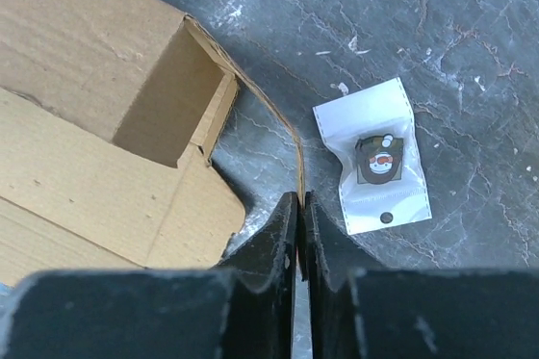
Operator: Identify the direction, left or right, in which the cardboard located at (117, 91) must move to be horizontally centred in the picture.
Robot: right
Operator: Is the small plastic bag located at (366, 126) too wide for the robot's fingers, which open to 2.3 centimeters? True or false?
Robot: true
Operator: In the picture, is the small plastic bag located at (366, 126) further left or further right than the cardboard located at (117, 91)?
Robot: right
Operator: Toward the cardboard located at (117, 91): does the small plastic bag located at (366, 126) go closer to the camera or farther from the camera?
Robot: closer
